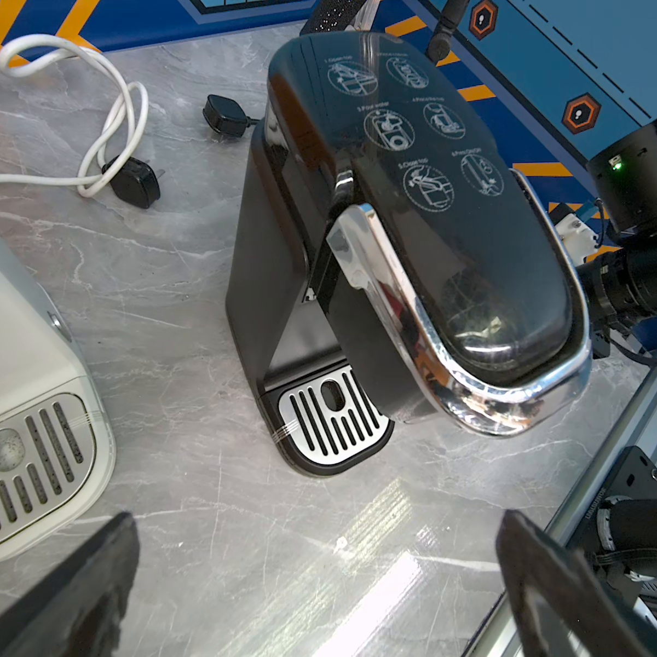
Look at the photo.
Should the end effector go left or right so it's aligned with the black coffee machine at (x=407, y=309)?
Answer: Confirmed: right.
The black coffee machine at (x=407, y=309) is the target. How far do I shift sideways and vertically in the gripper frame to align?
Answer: Move 0.031 metres to the right and 0.032 metres up.
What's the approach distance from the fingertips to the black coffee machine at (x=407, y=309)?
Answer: Close to 0.059 metres.
